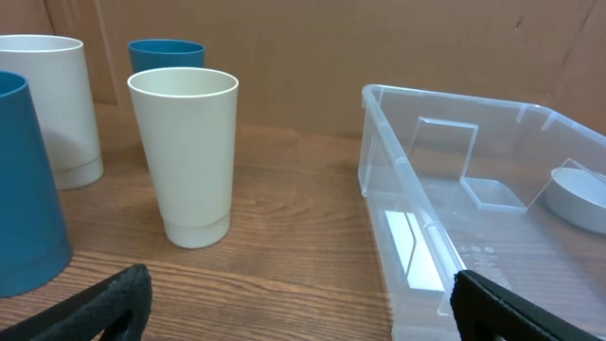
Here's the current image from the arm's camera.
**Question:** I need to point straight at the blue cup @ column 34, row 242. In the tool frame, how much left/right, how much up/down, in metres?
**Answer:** Move 0.220 metres to the left and 0.090 metres down.

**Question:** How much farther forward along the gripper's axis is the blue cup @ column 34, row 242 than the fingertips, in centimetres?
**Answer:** The blue cup @ column 34, row 242 is 12.6 centimetres ahead.

